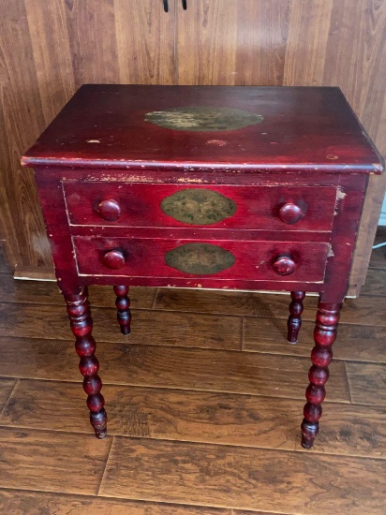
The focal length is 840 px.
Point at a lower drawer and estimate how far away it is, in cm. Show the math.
Location: (200, 258)
Endpoints: (75, 255), (326, 260)
Span in pixels = √((326 − 75)² + (260 − 255)²) = 251 px
Real span ≈ 43.0 cm
Distance = focal length × real span ÷ span in pixels = 840 × 43.0 ÷ 251 = 143.9 cm
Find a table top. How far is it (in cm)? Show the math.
Location: (207, 129)
Endpoints: (47, 129), (364, 132)
Span in pixels = √((364 − 47)² + (132 − 129)²) = 317 px
Real span ≈ 54.9 cm
Distance = focal length × real span ÷ span in pixels = 840 × 54.9 ÷ 317 = 145.5 cm
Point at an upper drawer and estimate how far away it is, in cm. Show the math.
Location: (201, 206)
Endpoints: (66, 202), (333, 208)
Span in pixels = √((333 − 66)² + (208 − 202)²) = 267 px
Real span ≈ 43.8 cm
Distance = focal length × real span ÷ span in pixels = 840 × 43.8 ÷ 267 = 137.8 cm
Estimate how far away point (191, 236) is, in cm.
140.3
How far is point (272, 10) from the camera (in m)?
1.713
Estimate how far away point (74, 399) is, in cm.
180.0
